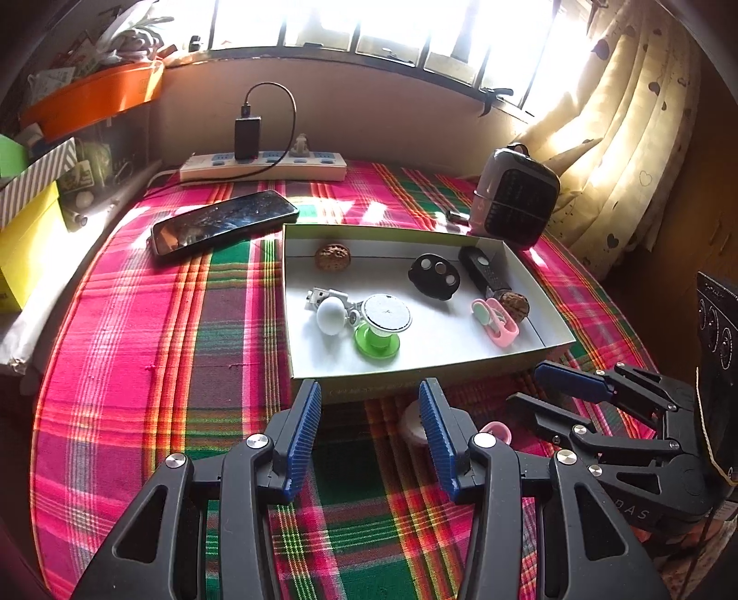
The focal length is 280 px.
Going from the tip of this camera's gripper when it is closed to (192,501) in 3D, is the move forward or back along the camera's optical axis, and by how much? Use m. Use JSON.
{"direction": "back", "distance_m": 0.075}

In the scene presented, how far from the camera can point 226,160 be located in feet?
1.13

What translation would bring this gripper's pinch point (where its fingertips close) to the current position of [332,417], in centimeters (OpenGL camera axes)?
(-2.2, -2.8, -3.4)

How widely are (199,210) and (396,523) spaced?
34.1 centimetres

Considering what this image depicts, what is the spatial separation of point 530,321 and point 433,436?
0.23 meters

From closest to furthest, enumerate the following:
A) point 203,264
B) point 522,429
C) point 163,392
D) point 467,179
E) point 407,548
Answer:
point 407,548
point 163,392
point 522,429
point 203,264
point 467,179

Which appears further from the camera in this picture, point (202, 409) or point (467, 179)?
point (467, 179)

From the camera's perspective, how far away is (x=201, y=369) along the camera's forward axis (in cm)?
16.3

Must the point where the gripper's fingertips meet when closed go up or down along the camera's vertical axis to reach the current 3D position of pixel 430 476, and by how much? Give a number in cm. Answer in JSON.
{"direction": "down", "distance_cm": 6.3}

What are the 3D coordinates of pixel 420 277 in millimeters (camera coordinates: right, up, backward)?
(46, 33, -249)

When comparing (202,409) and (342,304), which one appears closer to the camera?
(202,409)

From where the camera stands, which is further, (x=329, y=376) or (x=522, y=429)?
(x=522, y=429)

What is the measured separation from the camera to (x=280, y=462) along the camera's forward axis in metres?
0.07

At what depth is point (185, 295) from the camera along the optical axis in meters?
0.20

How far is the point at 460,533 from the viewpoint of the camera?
0.12m

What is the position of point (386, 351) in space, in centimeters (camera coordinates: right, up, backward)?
(1.2, -2.7, -19.7)

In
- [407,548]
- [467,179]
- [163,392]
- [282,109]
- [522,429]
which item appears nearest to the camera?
[407,548]

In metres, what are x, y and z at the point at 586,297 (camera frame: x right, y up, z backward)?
(0.342, 0.026, -0.352)

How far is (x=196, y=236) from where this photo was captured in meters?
0.23

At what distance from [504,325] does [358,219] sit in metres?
0.20

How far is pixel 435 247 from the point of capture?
0.932 ft

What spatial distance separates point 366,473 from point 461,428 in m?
0.09

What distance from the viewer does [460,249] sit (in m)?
0.29

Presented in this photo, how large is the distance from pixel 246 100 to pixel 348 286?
33.5 centimetres

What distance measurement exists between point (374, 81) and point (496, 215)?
36.3 centimetres

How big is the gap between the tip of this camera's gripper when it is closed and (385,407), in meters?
0.05

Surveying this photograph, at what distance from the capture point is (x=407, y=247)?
0.903 feet
